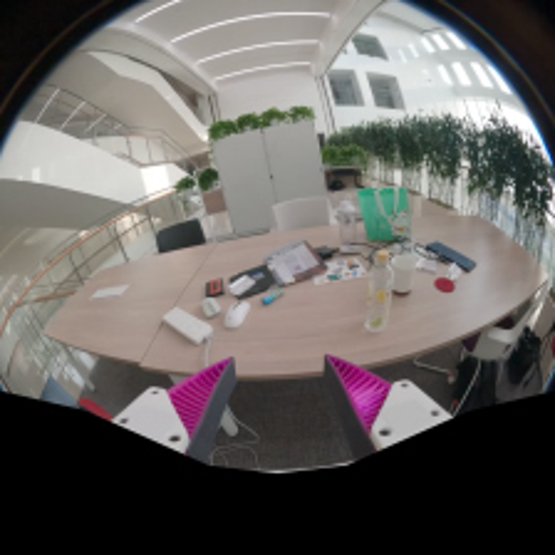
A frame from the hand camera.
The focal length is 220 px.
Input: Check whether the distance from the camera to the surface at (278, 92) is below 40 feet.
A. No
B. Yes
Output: B. Yes
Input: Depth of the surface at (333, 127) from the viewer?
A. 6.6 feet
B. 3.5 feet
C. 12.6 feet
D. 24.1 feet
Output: D. 24.1 feet
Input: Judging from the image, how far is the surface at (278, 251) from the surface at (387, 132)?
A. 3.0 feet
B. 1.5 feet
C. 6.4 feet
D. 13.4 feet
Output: D. 13.4 feet
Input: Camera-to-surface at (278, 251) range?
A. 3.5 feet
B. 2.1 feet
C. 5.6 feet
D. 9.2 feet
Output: A. 3.5 feet
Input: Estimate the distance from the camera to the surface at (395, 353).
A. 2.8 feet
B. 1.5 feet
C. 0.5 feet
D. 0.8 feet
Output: B. 1.5 feet
